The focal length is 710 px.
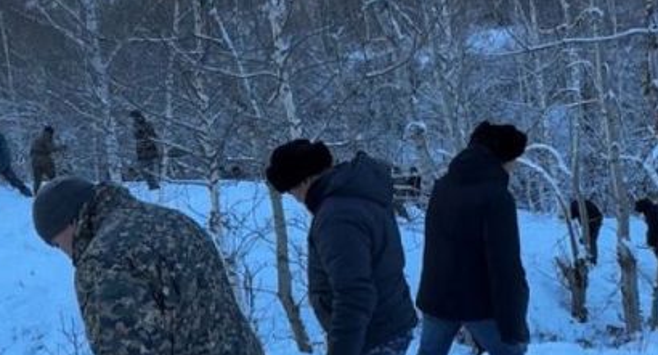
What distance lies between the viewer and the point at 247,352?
6.79 feet

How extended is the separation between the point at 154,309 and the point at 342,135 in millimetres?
5665

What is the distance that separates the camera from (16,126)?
24585mm

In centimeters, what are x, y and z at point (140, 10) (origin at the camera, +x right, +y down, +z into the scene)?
(-210, -185, 784)

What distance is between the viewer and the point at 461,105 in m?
8.58

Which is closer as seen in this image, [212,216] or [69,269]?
[212,216]

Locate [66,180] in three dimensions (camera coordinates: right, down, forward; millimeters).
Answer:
(-767, 10, 2037)

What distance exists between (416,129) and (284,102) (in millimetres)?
2290

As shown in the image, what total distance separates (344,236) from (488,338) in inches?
46.0

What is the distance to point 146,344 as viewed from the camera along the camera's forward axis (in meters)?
1.78

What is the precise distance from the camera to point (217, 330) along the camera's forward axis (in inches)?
77.9

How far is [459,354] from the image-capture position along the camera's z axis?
5.33 metres

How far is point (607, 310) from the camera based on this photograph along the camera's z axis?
11361 millimetres

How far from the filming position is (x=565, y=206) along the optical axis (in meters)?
9.42

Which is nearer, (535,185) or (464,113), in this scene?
(464,113)

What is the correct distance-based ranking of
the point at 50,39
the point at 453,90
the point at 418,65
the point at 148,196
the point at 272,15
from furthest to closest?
the point at 50,39 → the point at 148,196 → the point at 418,65 → the point at 453,90 → the point at 272,15

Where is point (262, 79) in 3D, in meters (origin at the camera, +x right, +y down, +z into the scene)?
(-0.62, -0.90, 6.53)

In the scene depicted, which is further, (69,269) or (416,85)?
(69,269)

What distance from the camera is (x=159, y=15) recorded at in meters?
8.19

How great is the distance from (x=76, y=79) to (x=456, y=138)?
8.45 m

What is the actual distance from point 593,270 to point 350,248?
1134 cm

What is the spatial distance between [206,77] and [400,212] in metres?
6.82

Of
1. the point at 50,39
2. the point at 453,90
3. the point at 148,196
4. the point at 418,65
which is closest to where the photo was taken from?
the point at 453,90
